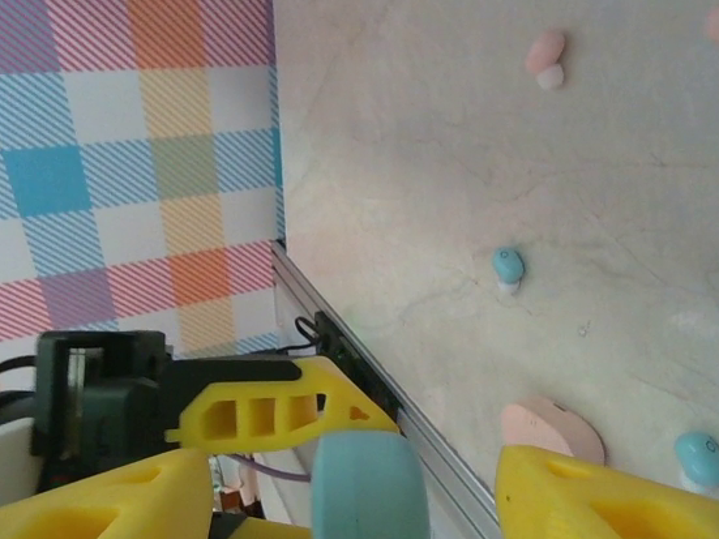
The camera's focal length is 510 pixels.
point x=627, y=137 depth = 22.8 centimeters
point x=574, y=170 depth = 25.7 centimeters
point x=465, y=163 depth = 33.6 centimeters
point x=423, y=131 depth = 37.2 centimeters
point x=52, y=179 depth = 65.2 centimeters
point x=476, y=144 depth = 32.1 centimeters
